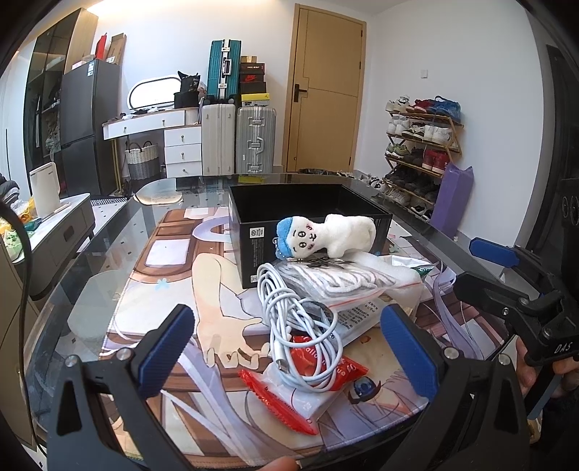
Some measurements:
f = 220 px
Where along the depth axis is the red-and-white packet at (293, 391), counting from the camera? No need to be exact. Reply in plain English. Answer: It's about 11 cm away.
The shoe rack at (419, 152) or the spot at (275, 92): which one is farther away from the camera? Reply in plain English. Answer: The spot at (275, 92), it's more distant.
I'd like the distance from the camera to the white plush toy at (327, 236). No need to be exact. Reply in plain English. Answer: It's 19 cm away.
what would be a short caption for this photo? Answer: gripper over a cluttered glass table
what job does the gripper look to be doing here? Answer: maybe sorting items into a bin
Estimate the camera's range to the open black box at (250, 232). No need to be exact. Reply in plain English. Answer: That's 19 cm.
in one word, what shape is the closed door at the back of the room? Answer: rectangular
